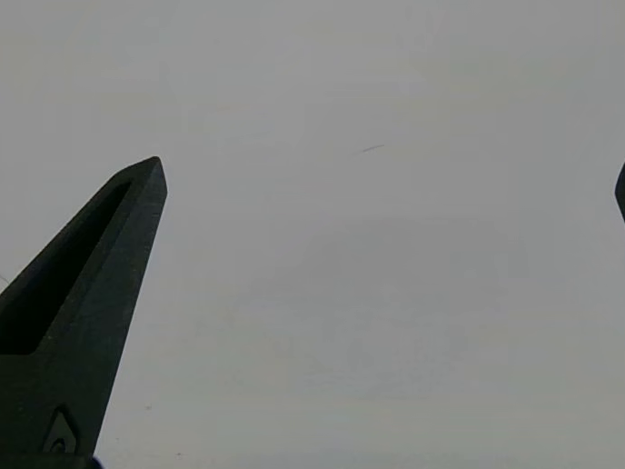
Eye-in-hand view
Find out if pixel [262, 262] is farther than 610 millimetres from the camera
No
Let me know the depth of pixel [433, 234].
About 273 millimetres from the camera.
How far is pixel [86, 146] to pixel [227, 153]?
Close to 76 millimetres.
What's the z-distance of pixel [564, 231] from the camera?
272 millimetres.
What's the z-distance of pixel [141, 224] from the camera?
Pixel [141, 224] sits about 117 millimetres away.
